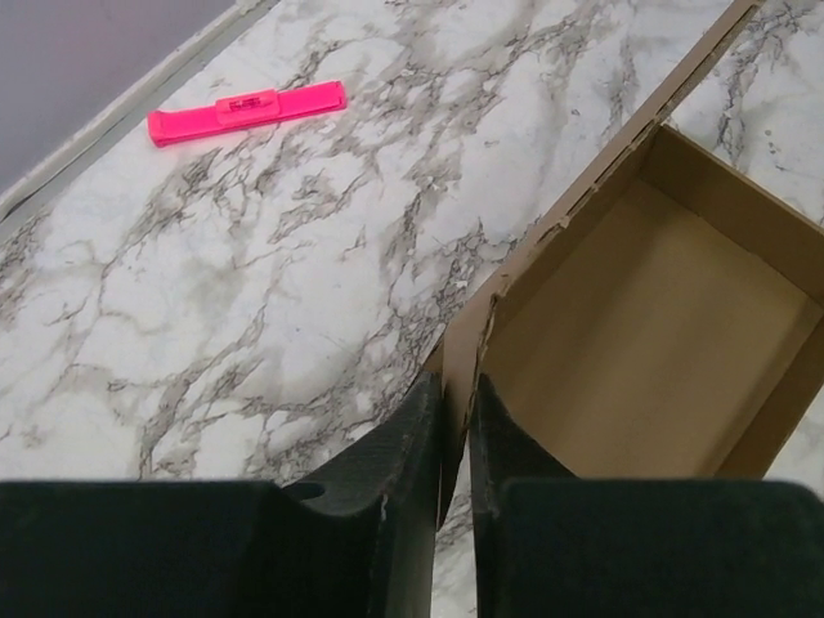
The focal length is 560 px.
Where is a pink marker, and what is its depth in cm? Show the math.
Pixel: (259, 108)
Endpoints: (148, 130), (344, 93)
Size in the image = sqrt((344 - 148)^2 + (130 - 93)^2) = 199 px
Physical size: about 16.0 cm
Distance from the camera = focal length * physical size / size in the image = 560 * 16.0 / 199 = 45.0 cm
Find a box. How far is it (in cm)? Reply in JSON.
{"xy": [657, 325], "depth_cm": 41.6}
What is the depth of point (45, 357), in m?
0.397
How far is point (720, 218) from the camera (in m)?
0.430
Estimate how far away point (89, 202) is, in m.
0.438
